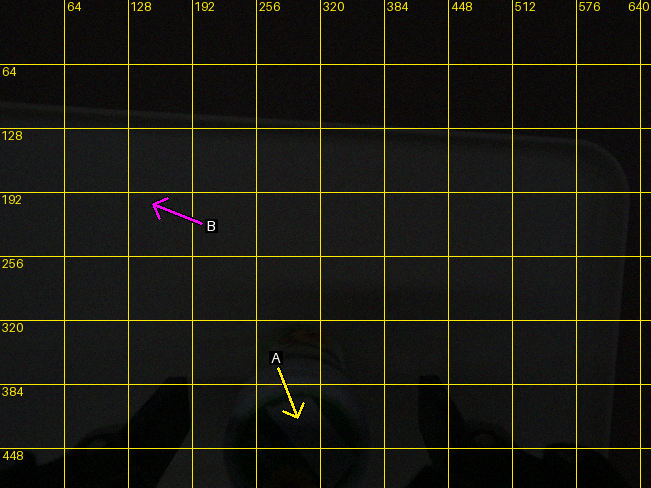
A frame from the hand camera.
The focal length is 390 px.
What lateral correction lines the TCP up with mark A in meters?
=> left 0.002 metres
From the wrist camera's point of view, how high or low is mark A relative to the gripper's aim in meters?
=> down 0.007 metres
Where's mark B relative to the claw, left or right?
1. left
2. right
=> 1.
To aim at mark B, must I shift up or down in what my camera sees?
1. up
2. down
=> 1.
